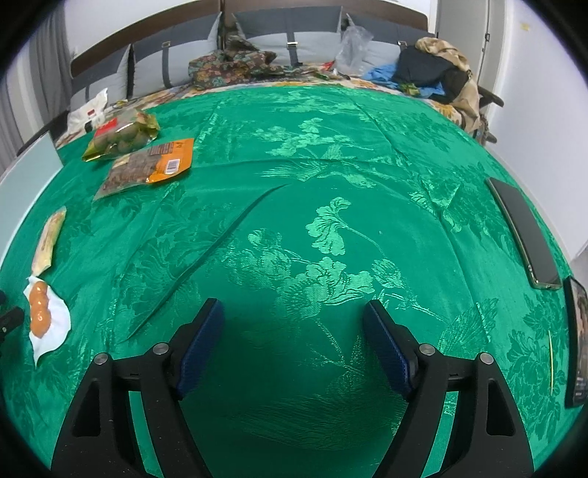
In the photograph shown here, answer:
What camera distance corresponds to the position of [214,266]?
0.133 metres

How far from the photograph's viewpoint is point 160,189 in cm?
18.3

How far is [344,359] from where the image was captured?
0.099m

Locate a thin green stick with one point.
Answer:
[551, 362]

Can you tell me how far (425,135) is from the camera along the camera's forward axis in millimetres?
262

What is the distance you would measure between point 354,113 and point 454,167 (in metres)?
0.168

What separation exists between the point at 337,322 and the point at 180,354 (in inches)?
3.07

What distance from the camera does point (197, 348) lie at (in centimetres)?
7.6

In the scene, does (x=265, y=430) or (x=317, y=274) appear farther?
(x=317, y=274)

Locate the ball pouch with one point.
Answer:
[40, 310]

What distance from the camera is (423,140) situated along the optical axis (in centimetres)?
24.8

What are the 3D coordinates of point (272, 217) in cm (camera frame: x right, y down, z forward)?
(-1.4, -1.8, 15.7)

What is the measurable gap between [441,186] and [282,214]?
0.161 metres

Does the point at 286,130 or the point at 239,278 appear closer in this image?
the point at 239,278

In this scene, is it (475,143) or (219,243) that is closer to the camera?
(219,243)

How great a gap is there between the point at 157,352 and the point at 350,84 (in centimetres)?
97.5

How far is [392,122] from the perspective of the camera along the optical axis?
280mm

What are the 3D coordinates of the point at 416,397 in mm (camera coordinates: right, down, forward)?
(37, 46, 48)

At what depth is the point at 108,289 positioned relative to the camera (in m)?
0.119
